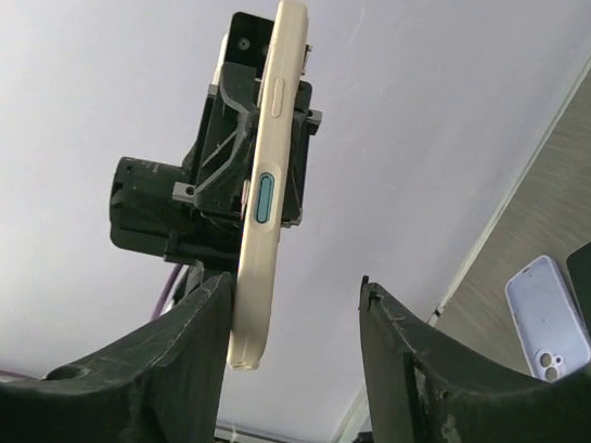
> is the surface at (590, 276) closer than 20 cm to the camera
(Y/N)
N
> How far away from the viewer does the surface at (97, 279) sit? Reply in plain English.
I'd estimate 72.7 cm.
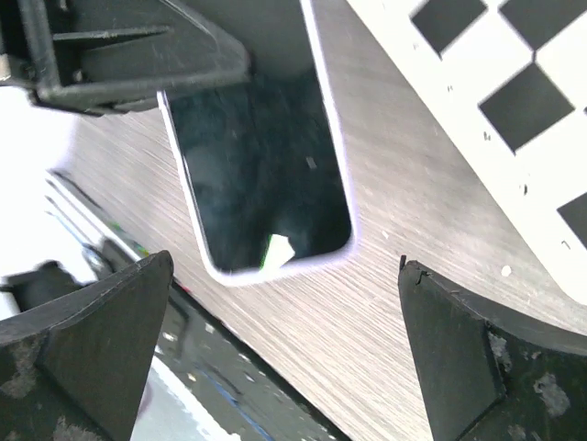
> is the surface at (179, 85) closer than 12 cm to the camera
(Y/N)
N
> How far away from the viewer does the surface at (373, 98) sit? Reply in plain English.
I'd estimate 27.9 cm.
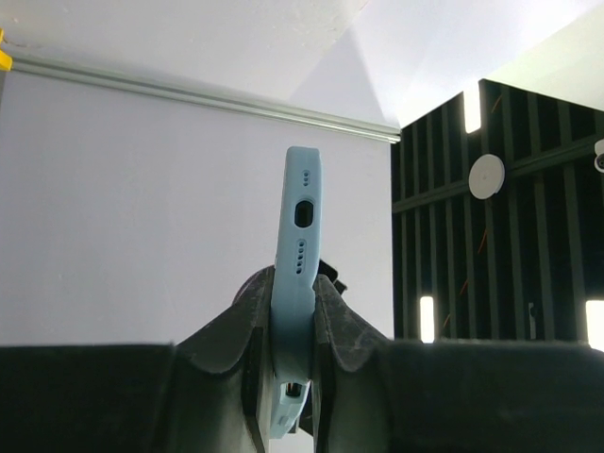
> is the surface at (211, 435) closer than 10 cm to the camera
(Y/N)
Y
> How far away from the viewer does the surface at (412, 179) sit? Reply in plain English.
I'd estimate 290.8 cm.
